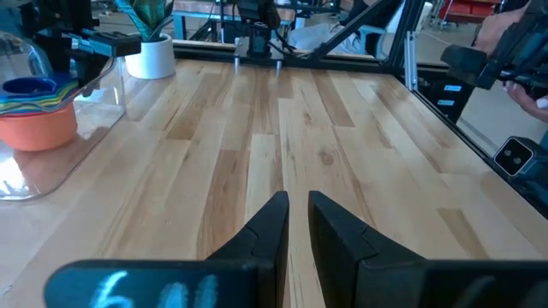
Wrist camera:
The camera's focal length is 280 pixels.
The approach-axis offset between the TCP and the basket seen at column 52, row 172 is 8.0 inches.
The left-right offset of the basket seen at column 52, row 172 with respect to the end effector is 11.0 inches to the left.
